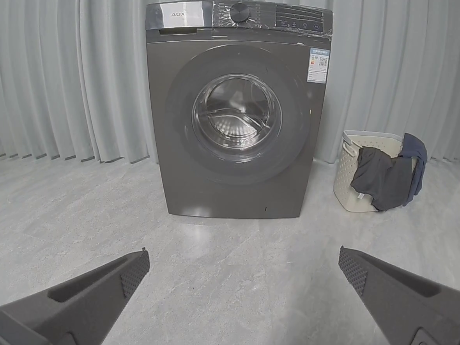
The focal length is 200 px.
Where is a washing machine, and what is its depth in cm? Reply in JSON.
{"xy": [238, 71], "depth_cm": 59.7}
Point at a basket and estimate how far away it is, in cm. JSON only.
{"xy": [386, 142], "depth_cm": 100.1}
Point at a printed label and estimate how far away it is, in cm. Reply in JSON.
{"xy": [319, 57], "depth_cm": 58.8}
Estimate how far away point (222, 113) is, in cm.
67.2
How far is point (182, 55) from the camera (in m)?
0.59
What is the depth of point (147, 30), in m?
0.55
